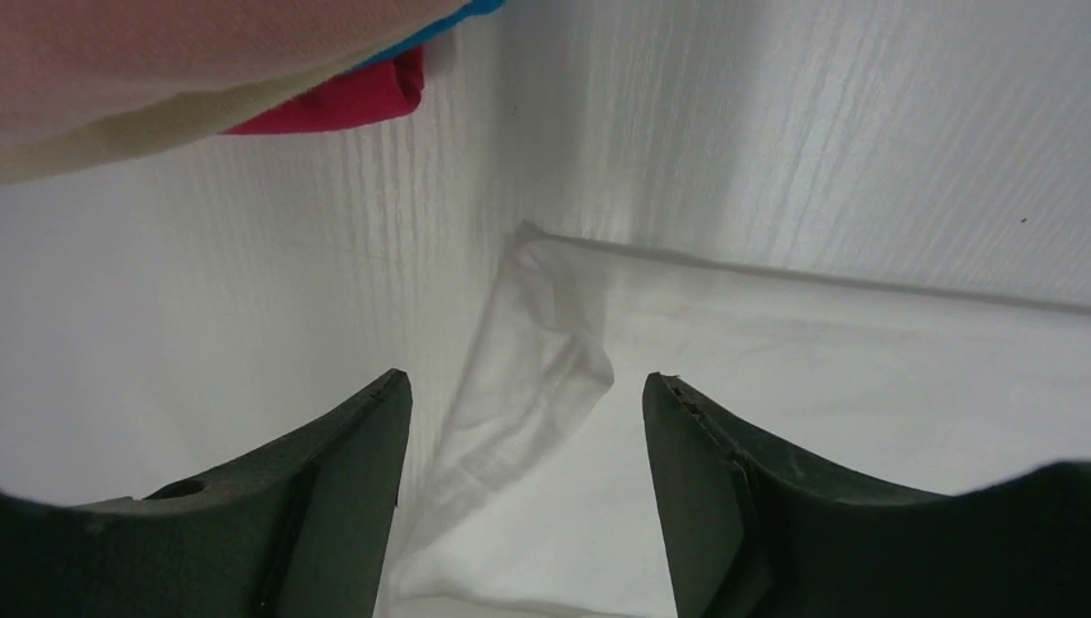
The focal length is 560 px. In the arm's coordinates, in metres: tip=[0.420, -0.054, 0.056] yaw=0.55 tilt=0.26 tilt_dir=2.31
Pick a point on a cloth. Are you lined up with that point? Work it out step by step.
Cloth: pixel (369, 95)
Going straight down, the gripper lands at: (540, 297)
Gap right in the picture: about -0.037 m
Gap up in the picture: about 0.068 m
Picture right, in the arm's axes = (cos(yaw), sin(yaw)) = (cos(0.55), sin(0.55)) = (0.853, 0.523)
Picture up, in the arm's axes = (-sin(yaw), cos(yaw)) = (-0.523, 0.853)
Move = gap right * picture right + gap up * picture up = -0.037 * (0.853, 0.523) + 0.068 * (-0.523, 0.853) = (-0.067, 0.039) m
Goal = tip + move = (0.420, -0.054) + (-0.067, 0.039) = (0.353, -0.015) m
Length of the move = sqrt((-0.067)^2 + 0.039^2) = 0.078 m
Lined up (within 0.02 m)? 0.078 >= 0.02, so no
